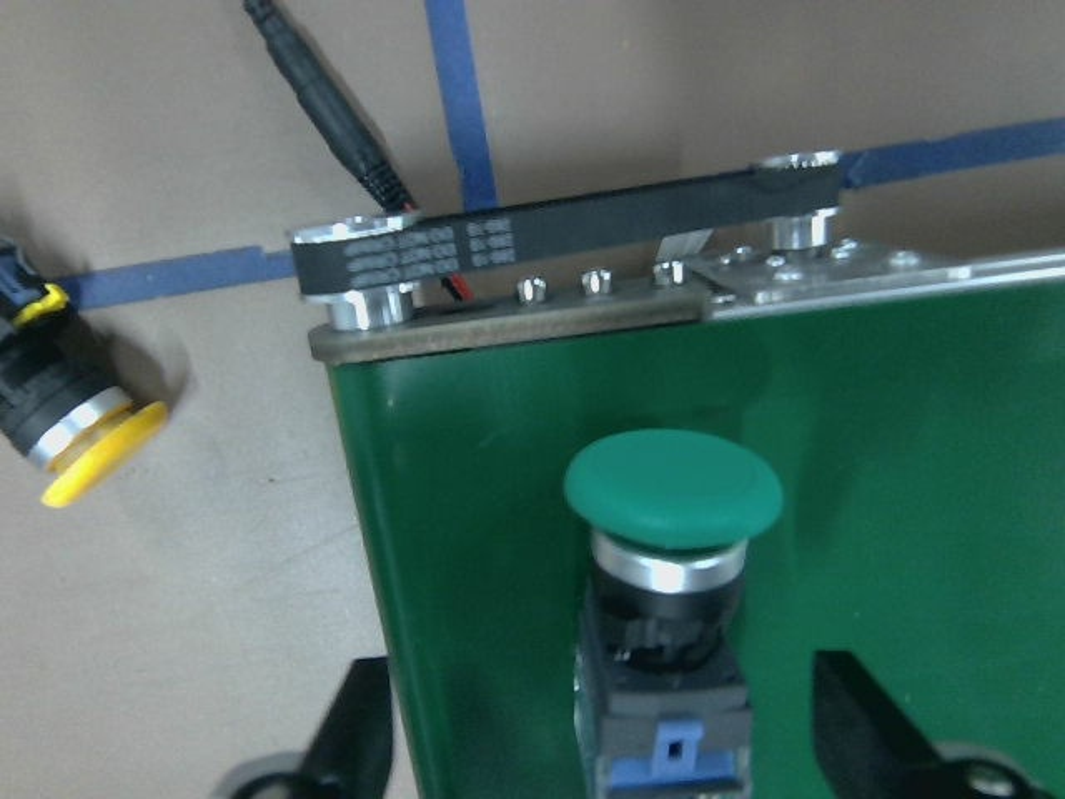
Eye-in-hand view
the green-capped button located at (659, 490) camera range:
5.7 in.
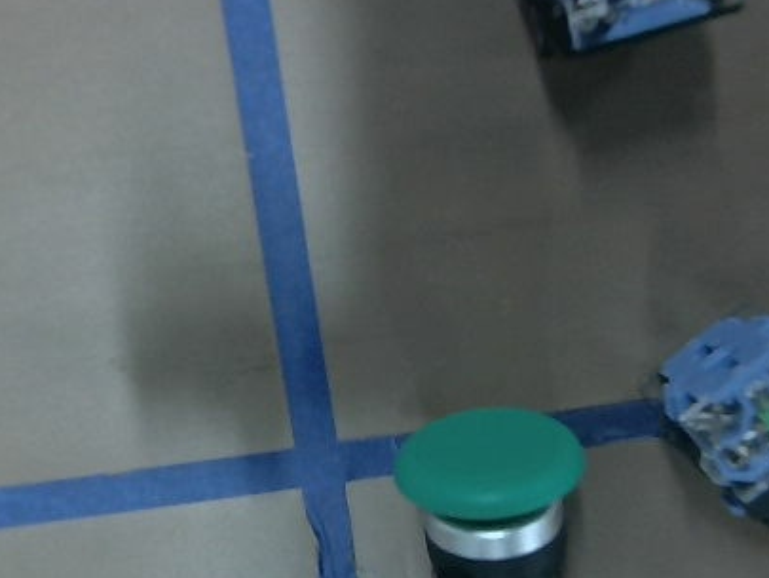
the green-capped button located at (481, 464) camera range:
6.9 in.
